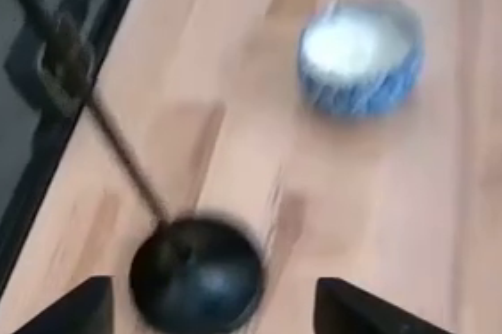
Q1. Would the round candle tin @ (362, 39) sit on the right once the photo is rotated through 180 degrees? Return JSON.
A1. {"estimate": "no"}

Q2. Say the round candle tin @ (362, 39) is blown leftward. Does it drift toward the middle or the edge of the image? Return JSON.
A2. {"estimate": "the middle"}

